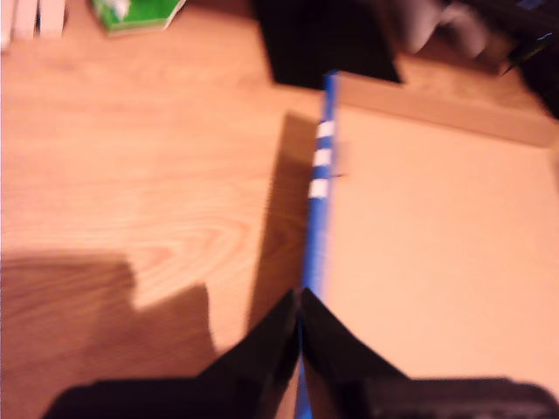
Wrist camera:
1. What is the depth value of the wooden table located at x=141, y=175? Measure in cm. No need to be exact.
29 cm
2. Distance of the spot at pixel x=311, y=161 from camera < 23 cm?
no
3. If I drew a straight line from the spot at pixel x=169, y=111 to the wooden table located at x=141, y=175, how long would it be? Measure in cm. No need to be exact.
7 cm
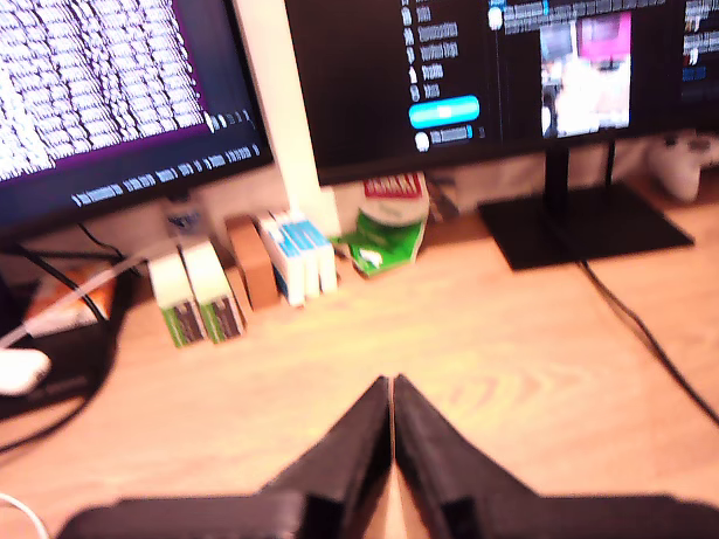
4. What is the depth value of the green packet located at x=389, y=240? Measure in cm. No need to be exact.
61 cm
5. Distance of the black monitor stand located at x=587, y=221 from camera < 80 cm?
yes
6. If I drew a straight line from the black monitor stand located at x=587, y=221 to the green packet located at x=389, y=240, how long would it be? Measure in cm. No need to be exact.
23 cm
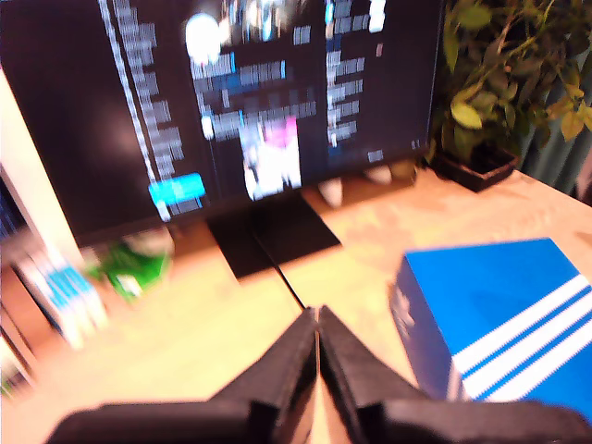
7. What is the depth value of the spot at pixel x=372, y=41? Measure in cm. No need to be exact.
55 cm
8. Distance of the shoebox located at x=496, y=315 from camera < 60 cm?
yes
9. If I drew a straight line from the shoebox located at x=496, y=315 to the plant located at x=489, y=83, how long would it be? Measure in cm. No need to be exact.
43 cm
